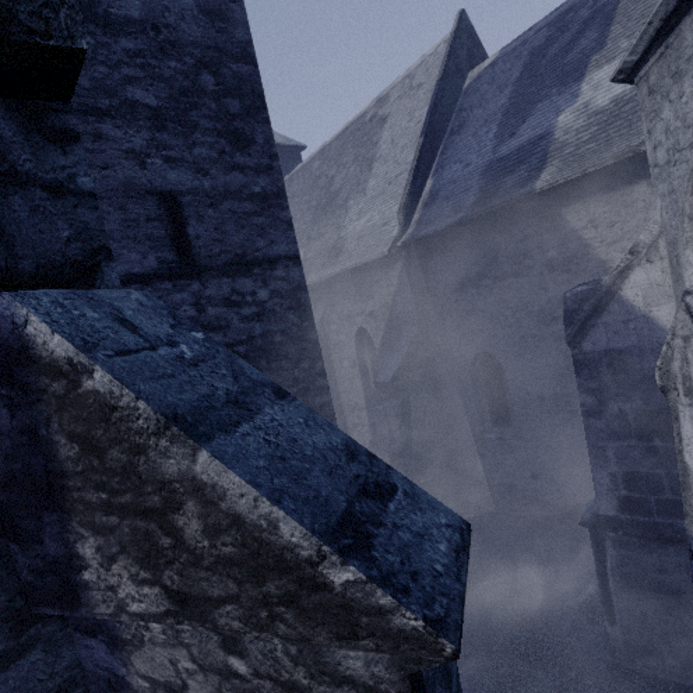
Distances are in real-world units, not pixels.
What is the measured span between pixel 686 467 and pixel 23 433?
3.62m

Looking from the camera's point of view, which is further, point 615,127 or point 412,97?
point 412,97

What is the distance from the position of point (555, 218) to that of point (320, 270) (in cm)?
748

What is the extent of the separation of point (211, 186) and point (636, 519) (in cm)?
645

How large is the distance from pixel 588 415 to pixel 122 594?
5.82m

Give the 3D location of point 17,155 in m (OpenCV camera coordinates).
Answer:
(-1.38, -0.79, 1.88)

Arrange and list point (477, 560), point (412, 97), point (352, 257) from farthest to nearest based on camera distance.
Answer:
point (412, 97), point (352, 257), point (477, 560)

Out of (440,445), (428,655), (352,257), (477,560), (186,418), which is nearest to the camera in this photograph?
(428,655)

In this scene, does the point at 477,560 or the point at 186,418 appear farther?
the point at 477,560

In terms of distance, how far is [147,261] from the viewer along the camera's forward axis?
440cm

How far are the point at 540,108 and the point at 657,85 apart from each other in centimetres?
623

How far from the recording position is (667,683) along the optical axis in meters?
5.60

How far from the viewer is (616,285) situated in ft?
17.7

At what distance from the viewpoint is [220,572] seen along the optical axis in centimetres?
136

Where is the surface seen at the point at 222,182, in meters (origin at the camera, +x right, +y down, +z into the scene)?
(-1.35, -1.76, 4.94)

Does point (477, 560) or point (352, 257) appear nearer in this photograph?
point (477, 560)

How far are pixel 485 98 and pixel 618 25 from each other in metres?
3.30

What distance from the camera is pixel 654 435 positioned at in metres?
5.43

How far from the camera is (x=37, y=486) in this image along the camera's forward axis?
159cm

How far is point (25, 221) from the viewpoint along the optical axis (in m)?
1.87

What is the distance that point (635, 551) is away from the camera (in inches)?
223

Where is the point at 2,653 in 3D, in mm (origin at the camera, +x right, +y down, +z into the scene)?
(-1400, 1245, 1658)

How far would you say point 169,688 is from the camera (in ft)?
5.22
